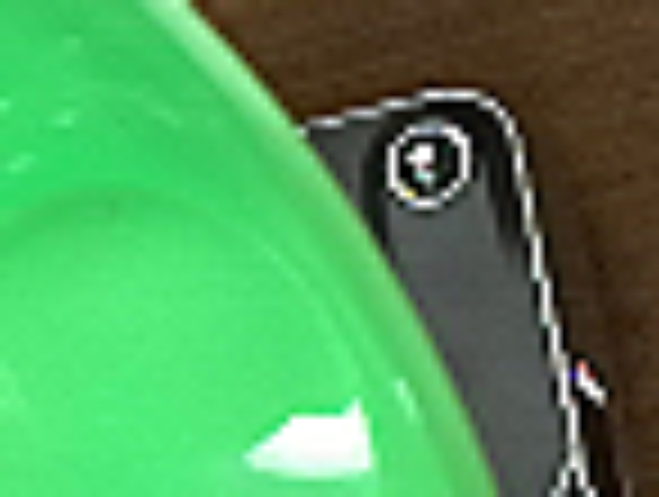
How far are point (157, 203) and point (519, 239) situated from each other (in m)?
0.450

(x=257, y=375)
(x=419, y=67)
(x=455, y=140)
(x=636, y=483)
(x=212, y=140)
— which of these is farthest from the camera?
(x=419, y=67)

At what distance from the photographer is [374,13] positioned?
93.6 centimetres

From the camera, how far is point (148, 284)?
0.565 ft

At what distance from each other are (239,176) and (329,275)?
3.7 centimetres

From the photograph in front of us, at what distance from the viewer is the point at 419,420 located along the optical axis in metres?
0.104

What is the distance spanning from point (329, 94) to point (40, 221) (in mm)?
795

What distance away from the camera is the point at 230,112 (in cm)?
11.2

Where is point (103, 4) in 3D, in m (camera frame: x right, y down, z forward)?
(-0.033, -0.036, 0.121)

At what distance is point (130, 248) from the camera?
0.569 feet

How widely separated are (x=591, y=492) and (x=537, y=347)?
10.1 centimetres

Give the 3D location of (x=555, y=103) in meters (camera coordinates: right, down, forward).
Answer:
(0.222, -0.142, 0.832)

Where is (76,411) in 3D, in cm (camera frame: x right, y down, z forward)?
(-5.5, 3.6, 17.5)

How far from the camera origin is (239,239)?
0.544ft

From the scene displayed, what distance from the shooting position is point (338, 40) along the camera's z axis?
0.951 meters

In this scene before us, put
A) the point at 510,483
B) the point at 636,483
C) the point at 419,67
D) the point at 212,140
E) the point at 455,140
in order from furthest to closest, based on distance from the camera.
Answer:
the point at 419,67
the point at 636,483
the point at 455,140
the point at 510,483
the point at 212,140

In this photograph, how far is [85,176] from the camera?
17.1 cm

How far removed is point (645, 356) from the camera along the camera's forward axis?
763 mm

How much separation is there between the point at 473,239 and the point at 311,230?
0.495 m

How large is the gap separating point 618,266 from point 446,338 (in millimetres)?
281

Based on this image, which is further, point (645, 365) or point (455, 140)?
point (645, 365)

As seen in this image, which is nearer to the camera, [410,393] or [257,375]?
[410,393]

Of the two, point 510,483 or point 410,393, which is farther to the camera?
point 510,483
